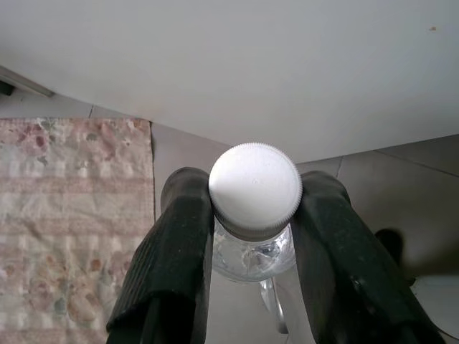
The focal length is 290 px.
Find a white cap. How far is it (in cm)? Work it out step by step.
Position in the image: (255, 189)
Edge pixels: (242, 144), (270, 237)
Size in pixels = sqrt((270 - 242)^2 + (237 - 144)^2) = 97 px
Real size ≈ 2.9 cm
Distance = focal length * real size / size in pixels = 290 * 2.9 / 97 = 8.7 cm
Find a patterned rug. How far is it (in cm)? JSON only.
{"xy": [77, 207], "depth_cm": 65.5}
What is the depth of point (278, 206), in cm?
8.1
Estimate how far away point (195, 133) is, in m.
0.635
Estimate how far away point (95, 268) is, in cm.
65.0
